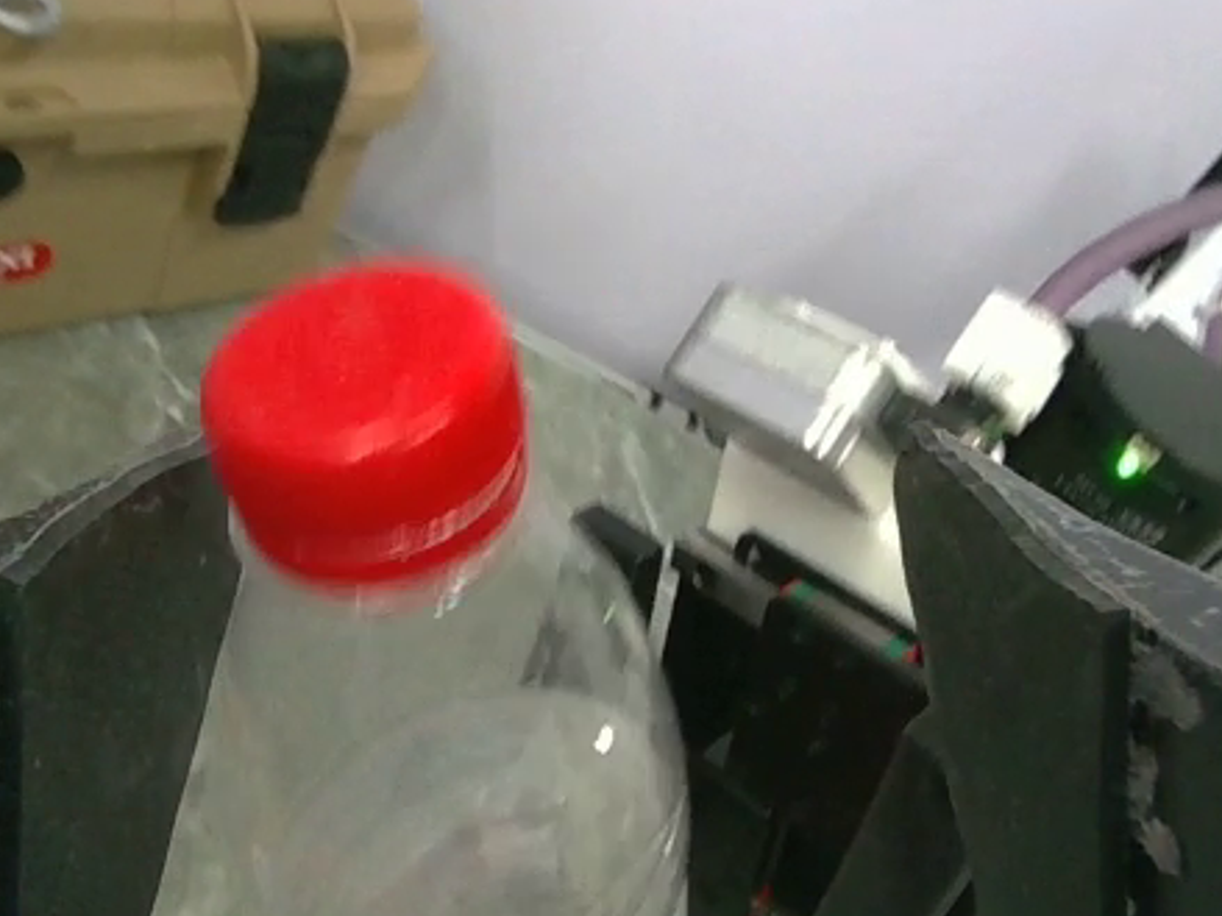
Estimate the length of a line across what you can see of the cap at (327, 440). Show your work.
Actual size ≈ 3.2 cm
Edges: (220, 476), (521, 376)
Size in pixels = sqrt((521 - 220)^2 + (476 - 376)^2) = 317 px
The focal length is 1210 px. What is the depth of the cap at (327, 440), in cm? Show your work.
Distance = focal length * actual size / size in pixels = 1210 * 3.2 / 317 = 12.2 cm
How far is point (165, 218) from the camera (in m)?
0.620
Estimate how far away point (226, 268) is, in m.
0.684
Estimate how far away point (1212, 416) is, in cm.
27.6
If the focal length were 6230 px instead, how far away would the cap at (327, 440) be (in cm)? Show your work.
Distance = focal length * actual size / size in pixels = 6230 * 3.2 / 317 = 62.9 cm
